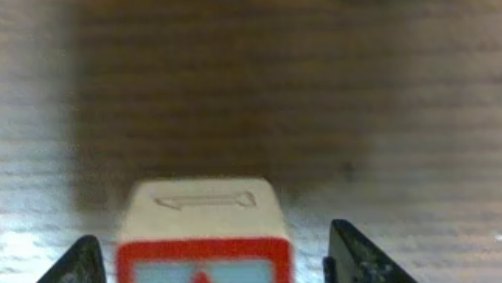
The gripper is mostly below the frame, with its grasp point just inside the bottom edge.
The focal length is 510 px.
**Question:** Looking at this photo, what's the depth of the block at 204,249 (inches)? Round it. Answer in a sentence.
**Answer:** The block at 204,249 lies at roughly 3 inches from the camera.

